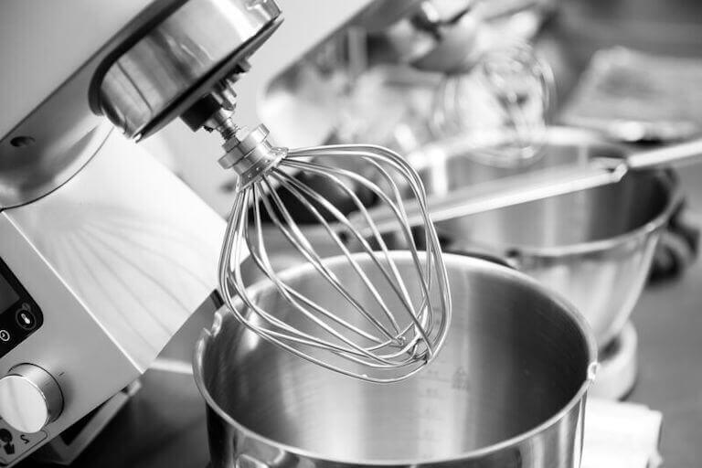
For this image, determine the depth of the stainless steel mixing bowl near x=565, y=226.
Answer: From the lens, the stainless steel mixing bowl near x=565, y=226 is about 112.2 cm away.
